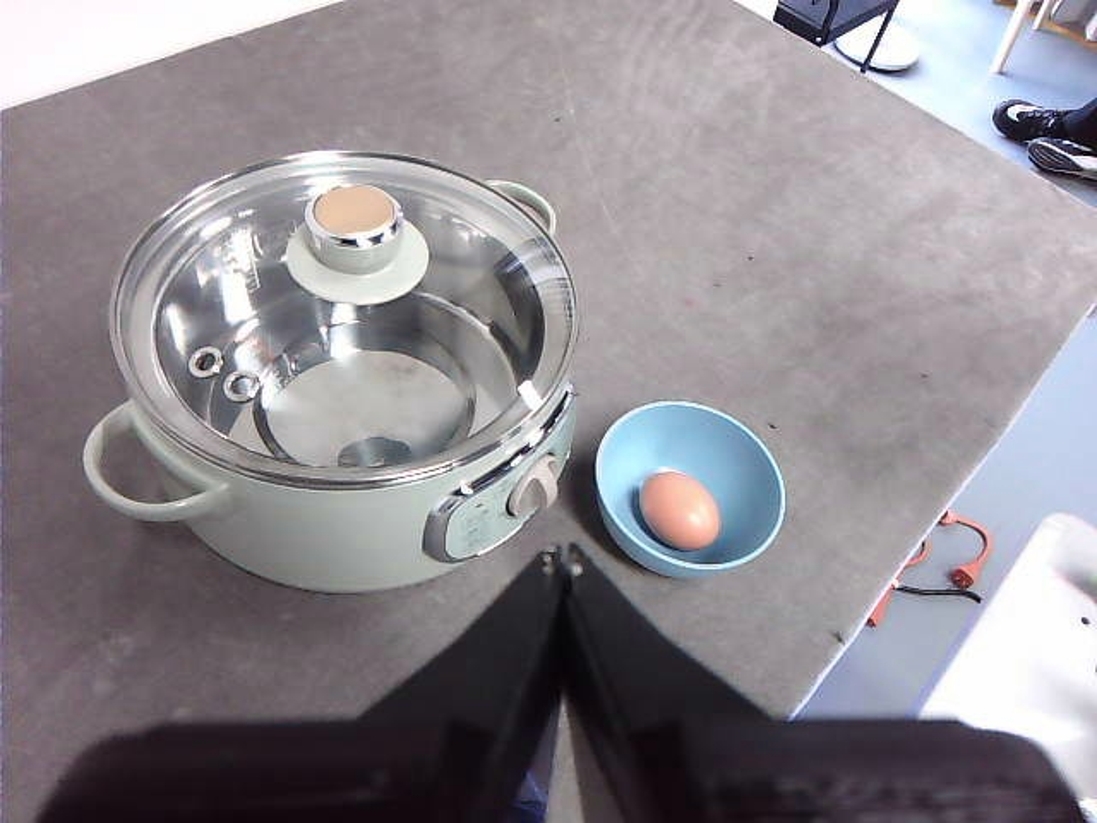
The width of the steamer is twenty-four centimetres.
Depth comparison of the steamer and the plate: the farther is the plate.
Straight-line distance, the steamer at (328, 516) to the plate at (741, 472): twenty-seven centimetres.
